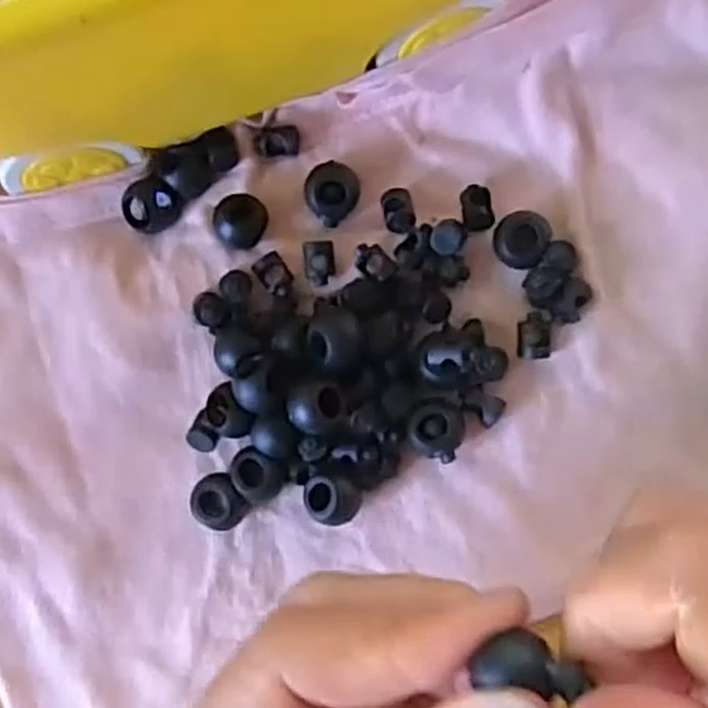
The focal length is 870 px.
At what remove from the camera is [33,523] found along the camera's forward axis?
0.818 feet

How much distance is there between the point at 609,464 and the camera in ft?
0.765

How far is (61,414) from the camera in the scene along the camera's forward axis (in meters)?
0.253

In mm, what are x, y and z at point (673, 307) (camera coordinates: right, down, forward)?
(85, -13, 235)

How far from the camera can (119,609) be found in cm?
24.5

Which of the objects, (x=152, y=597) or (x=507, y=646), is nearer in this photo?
(x=507, y=646)

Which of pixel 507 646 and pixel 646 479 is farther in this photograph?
pixel 646 479

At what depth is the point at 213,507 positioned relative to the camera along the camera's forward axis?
0.236 meters

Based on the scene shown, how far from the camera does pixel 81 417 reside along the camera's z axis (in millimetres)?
252

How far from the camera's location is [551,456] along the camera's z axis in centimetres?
23.6

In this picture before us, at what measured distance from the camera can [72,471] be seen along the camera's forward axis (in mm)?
251

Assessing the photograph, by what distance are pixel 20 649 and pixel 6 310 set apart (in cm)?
9.8

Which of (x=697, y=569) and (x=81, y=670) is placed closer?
(x=697, y=569)

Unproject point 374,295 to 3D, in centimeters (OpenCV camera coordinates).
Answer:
(0.5, -1.6, 23.5)

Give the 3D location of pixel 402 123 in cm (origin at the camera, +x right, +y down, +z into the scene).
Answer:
(1.4, -6.6, 25.0)

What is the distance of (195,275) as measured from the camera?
9.81 inches

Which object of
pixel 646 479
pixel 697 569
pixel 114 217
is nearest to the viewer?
pixel 697 569

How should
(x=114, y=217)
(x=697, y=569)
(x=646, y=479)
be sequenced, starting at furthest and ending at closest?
(x=114, y=217), (x=646, y=479), (x=697, y=569)

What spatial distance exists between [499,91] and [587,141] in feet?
0.091

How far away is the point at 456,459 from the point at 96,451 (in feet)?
0.338

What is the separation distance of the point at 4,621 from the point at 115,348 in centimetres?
8.4

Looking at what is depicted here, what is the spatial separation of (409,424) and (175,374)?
0.070 m

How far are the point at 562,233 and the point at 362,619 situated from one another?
127 mm
